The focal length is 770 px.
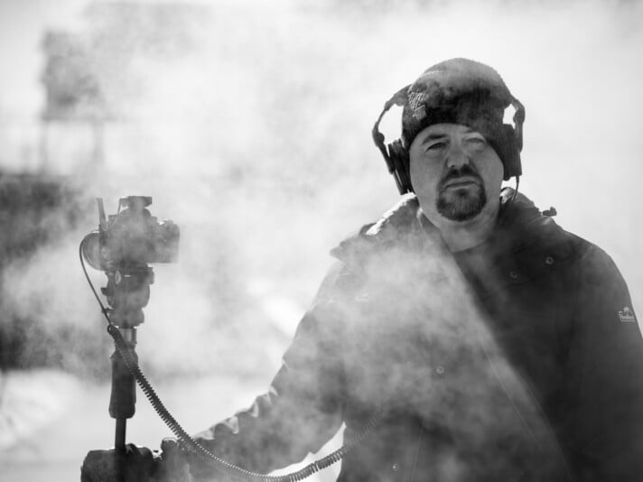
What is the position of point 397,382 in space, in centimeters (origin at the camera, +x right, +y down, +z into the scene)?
(24, 44, 243)

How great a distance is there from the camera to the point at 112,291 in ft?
7.79

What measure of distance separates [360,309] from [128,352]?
742 mm

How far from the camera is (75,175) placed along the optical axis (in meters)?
6.01

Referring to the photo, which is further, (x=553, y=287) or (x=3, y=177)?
(x=3, y=177)

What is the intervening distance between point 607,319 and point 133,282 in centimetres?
139

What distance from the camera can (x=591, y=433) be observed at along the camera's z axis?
2.11 meters

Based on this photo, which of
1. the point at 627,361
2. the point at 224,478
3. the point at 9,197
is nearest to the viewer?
the point at 627,361

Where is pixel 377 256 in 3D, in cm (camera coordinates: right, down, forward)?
(18, 5, 251)

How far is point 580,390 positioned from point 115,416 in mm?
1352

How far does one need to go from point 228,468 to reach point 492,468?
2.66 feet

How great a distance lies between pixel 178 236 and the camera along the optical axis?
249 centimetres

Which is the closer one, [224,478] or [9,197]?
[224,478]

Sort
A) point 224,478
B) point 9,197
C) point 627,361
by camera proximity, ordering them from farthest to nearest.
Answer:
1. point 9,197
2. point 224,478
3. point 627,361

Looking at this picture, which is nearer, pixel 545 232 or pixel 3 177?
pixel 545 232

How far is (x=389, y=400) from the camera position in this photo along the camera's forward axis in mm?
2413

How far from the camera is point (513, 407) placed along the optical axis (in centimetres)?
222

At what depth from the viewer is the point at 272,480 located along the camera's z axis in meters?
2.56

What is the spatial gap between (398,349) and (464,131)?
2.40ft

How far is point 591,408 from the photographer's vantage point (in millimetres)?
2111

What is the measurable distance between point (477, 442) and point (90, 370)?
25.6ft

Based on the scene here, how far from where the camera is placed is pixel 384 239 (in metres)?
2.53

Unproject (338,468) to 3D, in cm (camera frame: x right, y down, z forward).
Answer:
(11, 152, 518)
